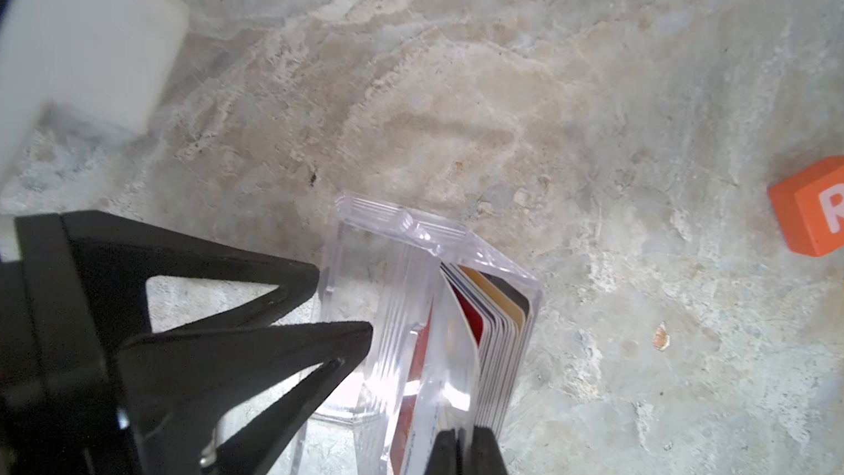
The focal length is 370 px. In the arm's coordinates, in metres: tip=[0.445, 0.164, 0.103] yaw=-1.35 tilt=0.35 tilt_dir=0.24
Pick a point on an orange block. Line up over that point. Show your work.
Orange block: at (824, 202)
Where the gripper would land: (462, 328)
Offset right in the image ≈ 0.151 m
Offset up in the image ≈ 0.056 m
Image right, in the arm's axes = (cos(yaw), sin(yaw)) = (cos(-1.35), sin(-1.35)) = (0.219, -0.976)
Image up, in the arm's axes = (-sin(yaw), cos(yaw)) = (0.976, 0.219)
Move = offset right × image right + offset up × image up = 0.151 × (0.219, -0.976) + 0.056 × (0.976, 0.219) = (0.088, -0.135) m
Goal = tip + move = (0.445, 0.164) + (0.088, -0.135) = (0.533, 0.029) m
Distance to move = √(0.088² + (-0.135)²) = 0.161 m
Lined up before moving (within 0.02 m)? 0.161 ≥ 0.02, so no
